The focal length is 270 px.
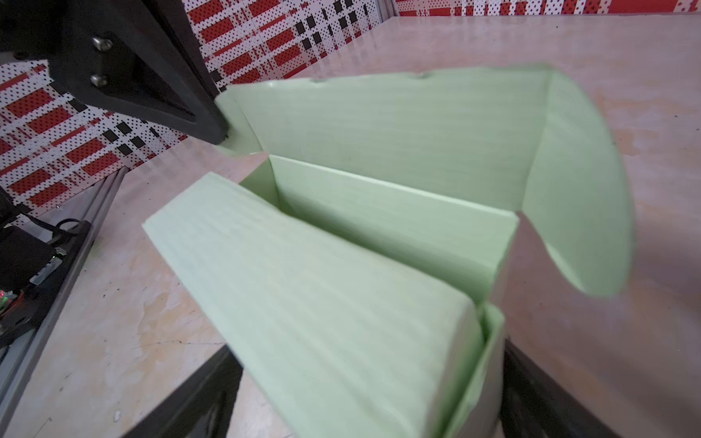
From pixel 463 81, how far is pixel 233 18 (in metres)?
0.694

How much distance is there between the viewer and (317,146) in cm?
11.8

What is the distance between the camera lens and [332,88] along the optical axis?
0.290 feet

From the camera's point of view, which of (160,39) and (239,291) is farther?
(160,39)

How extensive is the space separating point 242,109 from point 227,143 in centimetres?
2.5

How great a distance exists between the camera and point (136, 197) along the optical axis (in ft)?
1.538

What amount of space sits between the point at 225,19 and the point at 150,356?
2.032ft

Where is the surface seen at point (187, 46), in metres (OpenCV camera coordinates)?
(-0.089, -0.088, 0.146)

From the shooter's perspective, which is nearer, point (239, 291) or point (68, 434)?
point (239, 291)

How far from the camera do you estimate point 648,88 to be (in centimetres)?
20.4

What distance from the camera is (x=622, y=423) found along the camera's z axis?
0.104 m

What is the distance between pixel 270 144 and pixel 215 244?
0.222ft

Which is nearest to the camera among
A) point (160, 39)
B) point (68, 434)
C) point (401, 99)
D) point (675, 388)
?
point (401, 99)

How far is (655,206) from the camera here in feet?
0.484

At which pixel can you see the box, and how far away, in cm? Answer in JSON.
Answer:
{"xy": [326, 306], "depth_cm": 6.6}

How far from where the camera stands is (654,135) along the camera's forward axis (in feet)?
0.576

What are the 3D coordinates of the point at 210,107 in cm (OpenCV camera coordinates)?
(-7.7, -5.8, 14.9)

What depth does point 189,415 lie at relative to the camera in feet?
0.235
